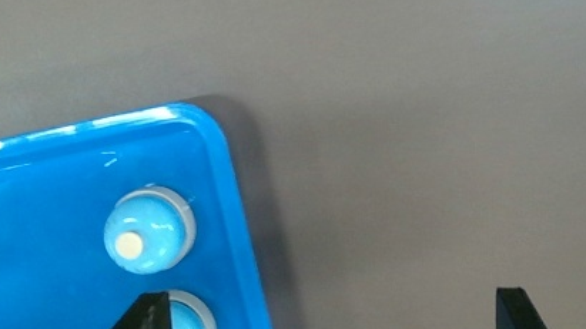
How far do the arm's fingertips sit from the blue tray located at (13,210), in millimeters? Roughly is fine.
Around 391 millimeters.
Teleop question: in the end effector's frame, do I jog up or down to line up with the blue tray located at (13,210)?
Down.
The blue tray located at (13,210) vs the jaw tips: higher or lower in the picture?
Higher.
